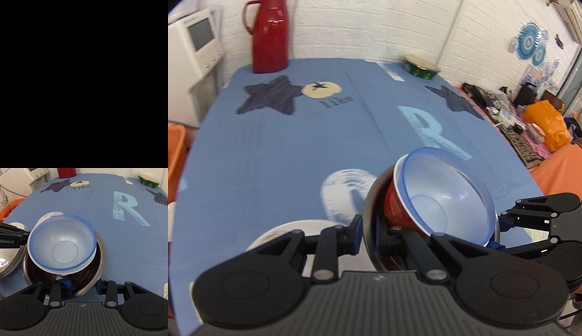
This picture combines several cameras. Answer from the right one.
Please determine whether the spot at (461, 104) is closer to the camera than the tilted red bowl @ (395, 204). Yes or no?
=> No
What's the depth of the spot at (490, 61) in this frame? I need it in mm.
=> Looks like 888 mm.
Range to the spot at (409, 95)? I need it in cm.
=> Approximately 57 cm.
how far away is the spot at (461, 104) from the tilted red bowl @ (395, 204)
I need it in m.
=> It comes to 0.63 m.
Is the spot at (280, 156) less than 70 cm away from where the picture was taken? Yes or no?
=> Yes
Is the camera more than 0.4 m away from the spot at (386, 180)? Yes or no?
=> No
